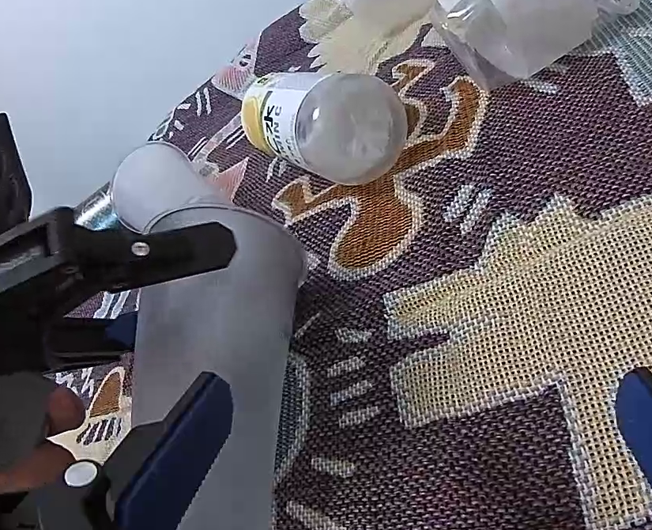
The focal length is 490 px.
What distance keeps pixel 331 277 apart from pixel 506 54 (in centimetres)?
14.8

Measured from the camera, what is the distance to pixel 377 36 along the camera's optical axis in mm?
412

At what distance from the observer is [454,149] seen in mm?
243

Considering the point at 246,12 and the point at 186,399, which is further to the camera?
the point at 246,12

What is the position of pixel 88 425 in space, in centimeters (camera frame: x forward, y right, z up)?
(36.4, -20.8, -13.6)

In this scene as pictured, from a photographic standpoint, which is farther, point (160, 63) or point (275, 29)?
point (160, 63)

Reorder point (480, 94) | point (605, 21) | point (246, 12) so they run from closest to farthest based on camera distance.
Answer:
point (605, 21), point (480, 94), point (246, 12)

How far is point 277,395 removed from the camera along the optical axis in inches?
8.27

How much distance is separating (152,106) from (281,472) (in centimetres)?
216.0

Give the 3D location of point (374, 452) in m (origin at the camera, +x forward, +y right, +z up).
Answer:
(0.176, 0.016, -0.072)

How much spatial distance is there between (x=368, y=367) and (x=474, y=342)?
51mm

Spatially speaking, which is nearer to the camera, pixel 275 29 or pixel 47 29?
pixel 275 29

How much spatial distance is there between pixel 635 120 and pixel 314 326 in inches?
7.00

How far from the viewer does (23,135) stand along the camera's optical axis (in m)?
2.19

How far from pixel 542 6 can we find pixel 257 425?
0.772 ft

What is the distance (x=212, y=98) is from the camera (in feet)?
1.97

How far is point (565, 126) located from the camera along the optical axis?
19.8 centimetres

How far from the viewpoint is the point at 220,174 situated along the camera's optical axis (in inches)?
18.17

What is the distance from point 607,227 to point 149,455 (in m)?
0.16

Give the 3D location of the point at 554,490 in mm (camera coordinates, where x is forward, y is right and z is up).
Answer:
(122, 65, -69)

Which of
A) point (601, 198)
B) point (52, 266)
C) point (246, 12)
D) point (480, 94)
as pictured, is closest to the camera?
point (52, 266)

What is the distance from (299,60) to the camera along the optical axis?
52.6cm

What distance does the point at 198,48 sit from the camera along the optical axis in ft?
6.01
